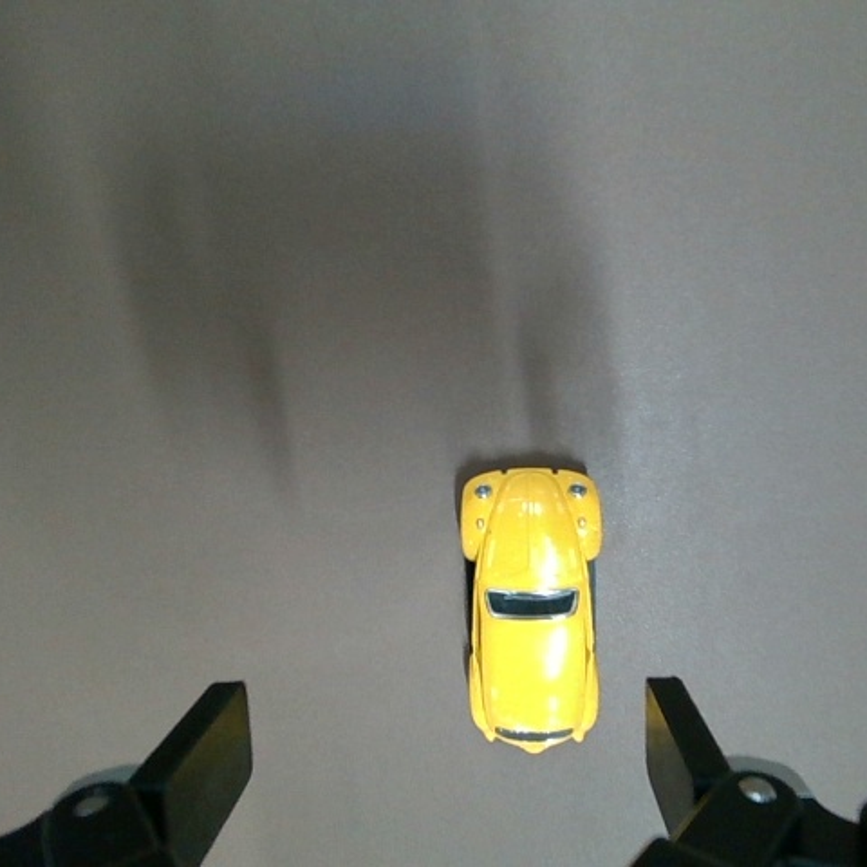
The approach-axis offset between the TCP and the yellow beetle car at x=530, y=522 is 5.2 centimetres.
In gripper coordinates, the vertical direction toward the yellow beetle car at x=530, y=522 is up.
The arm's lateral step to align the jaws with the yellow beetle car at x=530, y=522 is 2.2 centimetres to the right.
